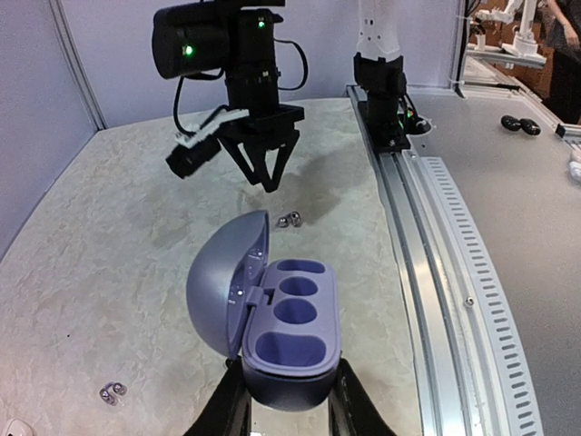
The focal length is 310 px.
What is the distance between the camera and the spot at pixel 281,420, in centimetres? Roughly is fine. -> The spot at pixel 281,420 appears at a camera distance of 24 cm.
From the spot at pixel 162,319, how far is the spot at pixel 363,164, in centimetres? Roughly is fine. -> The direct distance between the spot at pixel 162,319 and the spot at pixel 363,164 works out to 38 cm.
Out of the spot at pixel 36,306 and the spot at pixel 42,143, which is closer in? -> When the spot at pixel 36,306 and the spot at pixel 42,143 are compared by distance to the camera, the closer is the spot at pixel 36,306.
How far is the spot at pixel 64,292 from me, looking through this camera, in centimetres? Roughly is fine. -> Relative to the camera, the spot at pixel 64,292 sits at a depth of 36 cm.
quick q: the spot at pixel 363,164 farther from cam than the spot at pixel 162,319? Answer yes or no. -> Yes.
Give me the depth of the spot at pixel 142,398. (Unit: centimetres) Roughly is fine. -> From the viewpoint of this photo, the spot at pixel 142,398 is 26 cm away.
